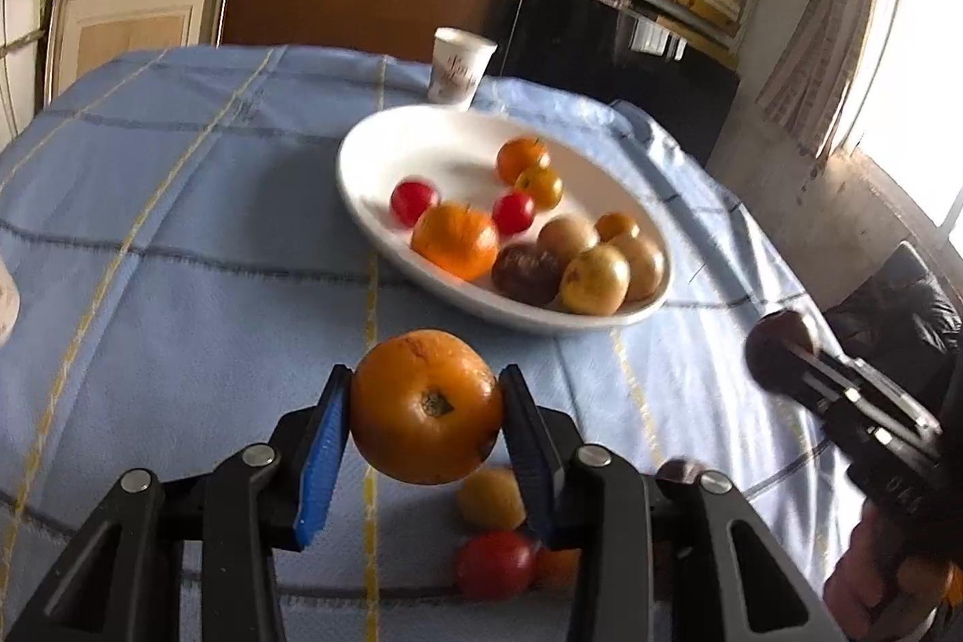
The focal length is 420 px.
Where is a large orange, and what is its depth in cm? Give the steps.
Position in the image: (425, 395)
Endpoints: (350, 407), (502, 407)
Size in the image = 502 - 350 = 152 px
Actual size ~ 4.0 cm
Distance = focal length * actual size / size in the image = 420 * 4.0 / 152 = 11.1 cm
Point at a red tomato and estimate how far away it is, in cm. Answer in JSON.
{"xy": [493, 567], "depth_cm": 12.0}
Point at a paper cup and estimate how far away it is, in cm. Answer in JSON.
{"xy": [459, 59], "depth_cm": 42.3}
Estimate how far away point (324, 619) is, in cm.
11.1
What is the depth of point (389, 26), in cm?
109.9
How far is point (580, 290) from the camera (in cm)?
21.7
